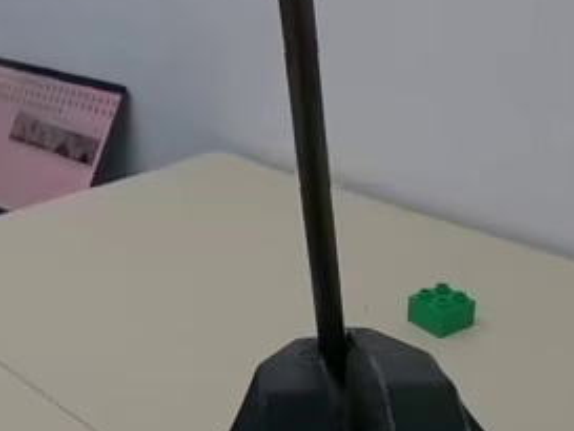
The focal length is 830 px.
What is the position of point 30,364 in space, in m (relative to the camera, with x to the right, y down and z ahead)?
(-0.169, 0.099, 0.531)

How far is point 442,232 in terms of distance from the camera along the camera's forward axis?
739 mm

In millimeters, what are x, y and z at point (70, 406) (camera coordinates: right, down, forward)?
(-131, 117, 487)

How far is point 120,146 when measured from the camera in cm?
110.7

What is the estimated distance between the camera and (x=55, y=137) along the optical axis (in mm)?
1135

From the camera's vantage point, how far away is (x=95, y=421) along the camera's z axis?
0.474 meters

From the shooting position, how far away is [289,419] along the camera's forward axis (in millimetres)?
73

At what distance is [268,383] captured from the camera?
0.261 ft

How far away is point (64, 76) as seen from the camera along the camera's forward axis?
1154mm

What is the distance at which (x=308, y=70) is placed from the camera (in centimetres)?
8.5

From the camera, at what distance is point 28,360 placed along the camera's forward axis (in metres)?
0.536
